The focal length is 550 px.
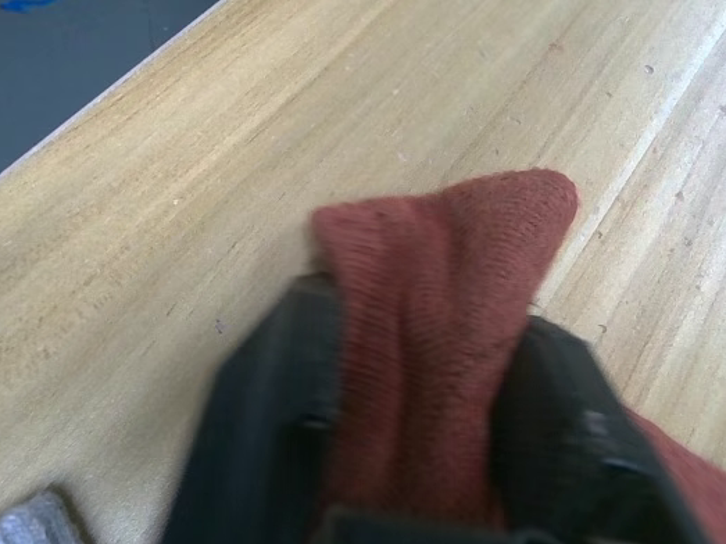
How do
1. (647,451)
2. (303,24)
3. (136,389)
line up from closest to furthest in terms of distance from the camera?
(647,451) < (136,389) < (303,24)

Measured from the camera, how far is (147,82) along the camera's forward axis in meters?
0.133

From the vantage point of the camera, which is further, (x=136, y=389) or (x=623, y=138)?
(x=623, y=138)

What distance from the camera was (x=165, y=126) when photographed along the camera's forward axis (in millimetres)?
128

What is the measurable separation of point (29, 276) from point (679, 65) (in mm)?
180

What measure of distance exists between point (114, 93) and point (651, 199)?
0.449 ft

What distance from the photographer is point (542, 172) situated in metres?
0.104

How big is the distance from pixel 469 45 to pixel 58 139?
0.107 metres

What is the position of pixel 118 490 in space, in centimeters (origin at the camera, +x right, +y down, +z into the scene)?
(-4.4, 3.9, 9.7)

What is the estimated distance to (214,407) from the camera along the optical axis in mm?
65

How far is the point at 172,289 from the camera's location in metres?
0.113

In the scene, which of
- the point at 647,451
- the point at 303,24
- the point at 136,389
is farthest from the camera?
the point at 303,24

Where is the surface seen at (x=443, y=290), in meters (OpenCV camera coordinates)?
(0.012, 0.003, 0.087)

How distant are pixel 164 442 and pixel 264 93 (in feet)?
0.276

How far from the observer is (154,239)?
0.384 ft

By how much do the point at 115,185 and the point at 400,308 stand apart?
74 millimetres

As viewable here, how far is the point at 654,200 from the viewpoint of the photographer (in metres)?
0.142

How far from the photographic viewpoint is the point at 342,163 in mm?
131

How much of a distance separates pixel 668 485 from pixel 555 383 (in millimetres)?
17

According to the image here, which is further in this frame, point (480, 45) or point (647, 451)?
point (480, 45)

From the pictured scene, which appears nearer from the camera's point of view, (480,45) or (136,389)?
(136,389)

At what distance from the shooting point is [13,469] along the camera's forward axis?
97mm

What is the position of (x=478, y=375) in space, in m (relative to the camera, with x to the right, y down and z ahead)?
(0.016, 0.015, 0.079)
